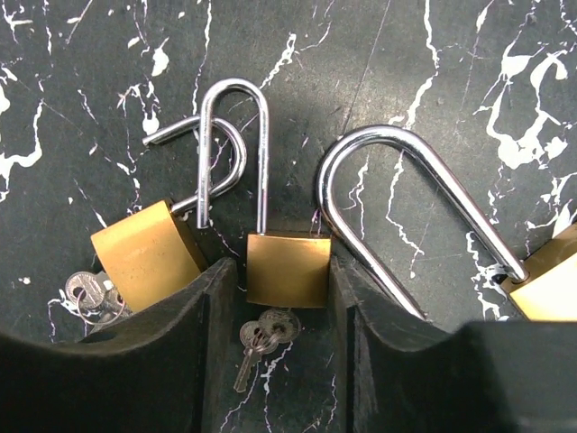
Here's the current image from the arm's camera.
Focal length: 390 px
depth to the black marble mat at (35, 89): 14.3 centimeters.
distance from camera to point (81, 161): 14.7 centimeters.
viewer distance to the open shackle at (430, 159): 13.9 centimeters.
